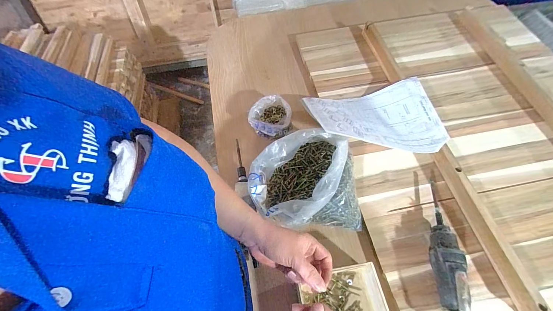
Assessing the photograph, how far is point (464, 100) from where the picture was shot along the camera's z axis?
0.661 metres

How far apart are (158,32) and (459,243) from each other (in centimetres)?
175.0

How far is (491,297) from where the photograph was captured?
0.440 m

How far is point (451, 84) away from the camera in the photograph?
0.688 metres

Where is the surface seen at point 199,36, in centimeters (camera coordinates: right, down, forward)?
(-47.5, -73.5, 156.9)

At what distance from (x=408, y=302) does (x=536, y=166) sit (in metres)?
0.433

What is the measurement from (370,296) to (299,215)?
19.9cm

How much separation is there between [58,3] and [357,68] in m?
1.600

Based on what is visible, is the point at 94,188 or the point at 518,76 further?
the point at 518,76

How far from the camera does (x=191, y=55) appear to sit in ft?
5.228

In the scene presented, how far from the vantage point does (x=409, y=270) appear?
469 millimetres

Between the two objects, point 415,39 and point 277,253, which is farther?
point 415,39

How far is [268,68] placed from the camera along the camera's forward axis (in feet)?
2.441

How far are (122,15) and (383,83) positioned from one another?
148.4 cm

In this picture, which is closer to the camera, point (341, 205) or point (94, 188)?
point (94, 188)

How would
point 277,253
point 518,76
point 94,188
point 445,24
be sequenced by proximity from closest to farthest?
point 94,188 < point 277,253 < point 518,76 < point 445,24

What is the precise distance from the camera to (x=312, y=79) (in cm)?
71.1

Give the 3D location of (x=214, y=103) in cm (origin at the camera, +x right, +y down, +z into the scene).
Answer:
(-17.0, -14.3, 69.5)

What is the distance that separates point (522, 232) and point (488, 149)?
189 millimetres

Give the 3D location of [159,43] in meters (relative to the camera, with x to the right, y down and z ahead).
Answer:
(-0.717, -0.690, 1.560)

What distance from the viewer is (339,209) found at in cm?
48.1

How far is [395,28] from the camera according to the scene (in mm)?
810

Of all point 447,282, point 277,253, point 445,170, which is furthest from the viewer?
point 445,170
